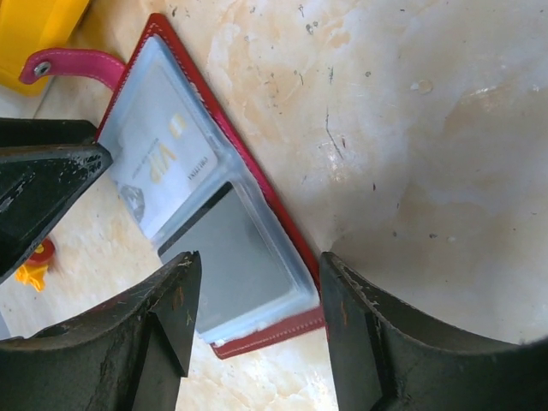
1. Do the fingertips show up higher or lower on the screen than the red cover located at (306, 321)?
Higher.
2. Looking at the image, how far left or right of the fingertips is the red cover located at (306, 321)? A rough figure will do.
2 cm right.
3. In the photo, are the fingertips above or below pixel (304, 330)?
Above.
